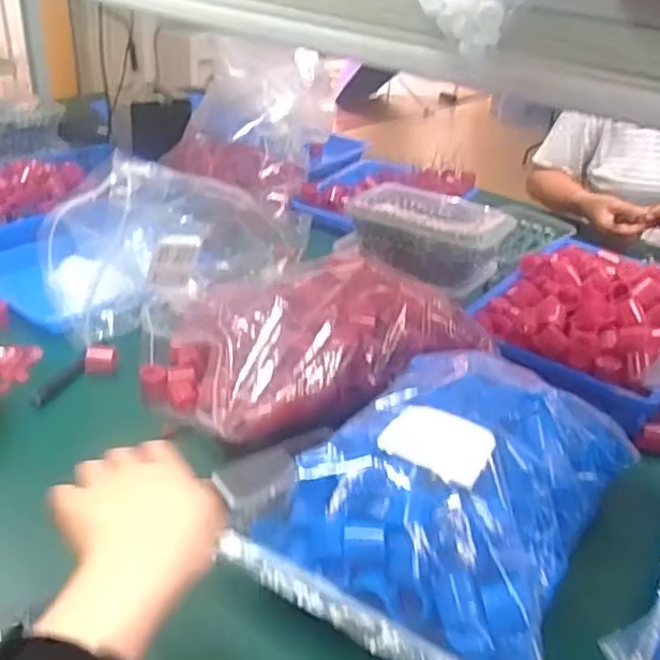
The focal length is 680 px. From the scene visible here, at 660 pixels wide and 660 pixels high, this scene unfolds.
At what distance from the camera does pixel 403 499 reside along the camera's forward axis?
1.647 feet

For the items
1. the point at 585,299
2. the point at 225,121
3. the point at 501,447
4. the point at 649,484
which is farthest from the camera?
the point at 225,121

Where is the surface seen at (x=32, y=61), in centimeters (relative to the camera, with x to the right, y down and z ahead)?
(-67.1, -60.6, 154.2)

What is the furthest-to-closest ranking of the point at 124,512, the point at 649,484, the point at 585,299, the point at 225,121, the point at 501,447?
the point at 225,121, the point at 585,299, the point at 649,484, the point at 501,447, the point at 124,512

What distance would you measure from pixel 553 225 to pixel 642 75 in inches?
26.37

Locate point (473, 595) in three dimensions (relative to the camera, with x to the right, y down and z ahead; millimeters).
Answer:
(97, 179, 462)

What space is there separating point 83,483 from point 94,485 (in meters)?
0.011

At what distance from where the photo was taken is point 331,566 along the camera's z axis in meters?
0.508

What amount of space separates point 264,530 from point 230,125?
0.853 m

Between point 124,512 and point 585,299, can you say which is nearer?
point 124,512

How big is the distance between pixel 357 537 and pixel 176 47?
2388mm

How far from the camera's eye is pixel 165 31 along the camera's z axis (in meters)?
2.642

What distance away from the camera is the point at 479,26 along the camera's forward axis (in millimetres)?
517

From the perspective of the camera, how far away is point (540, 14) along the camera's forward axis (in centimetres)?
49.0

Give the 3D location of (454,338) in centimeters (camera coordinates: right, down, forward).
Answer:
(13.7, 0.9, 74.8)

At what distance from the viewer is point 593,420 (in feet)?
2.040

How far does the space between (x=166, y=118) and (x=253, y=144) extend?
0.266 meters

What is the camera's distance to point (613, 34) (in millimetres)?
465

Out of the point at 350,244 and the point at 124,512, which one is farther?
the point at 350,244

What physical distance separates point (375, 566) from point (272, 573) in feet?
0.256

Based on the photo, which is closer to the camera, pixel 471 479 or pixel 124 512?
pixel 124 512

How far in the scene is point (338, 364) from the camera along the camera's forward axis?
70.8 centimetres

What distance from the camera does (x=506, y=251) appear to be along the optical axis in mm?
1085
